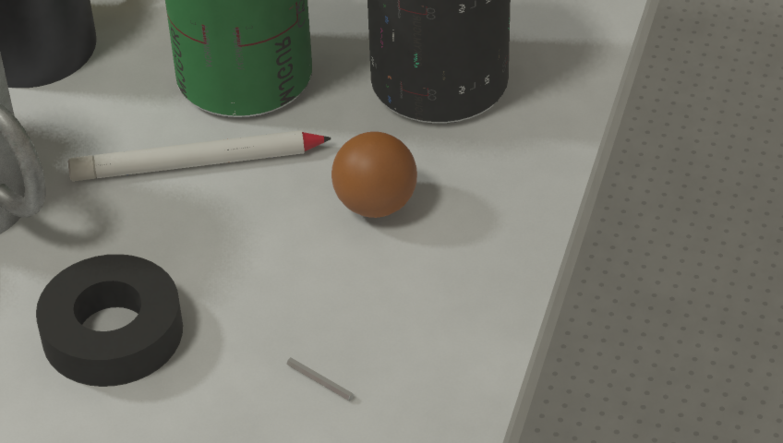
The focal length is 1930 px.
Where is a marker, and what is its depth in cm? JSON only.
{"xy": [192, 154], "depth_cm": 99.1}
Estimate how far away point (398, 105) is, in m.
1.013
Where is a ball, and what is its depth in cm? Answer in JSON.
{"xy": [374, 174], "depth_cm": 93.9}
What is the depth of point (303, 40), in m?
1.012
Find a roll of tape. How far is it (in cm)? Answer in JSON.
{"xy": [122, 344], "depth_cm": 88.9}
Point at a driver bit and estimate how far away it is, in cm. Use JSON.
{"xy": [319, 378], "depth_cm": 89.2}
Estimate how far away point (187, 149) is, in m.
0.991
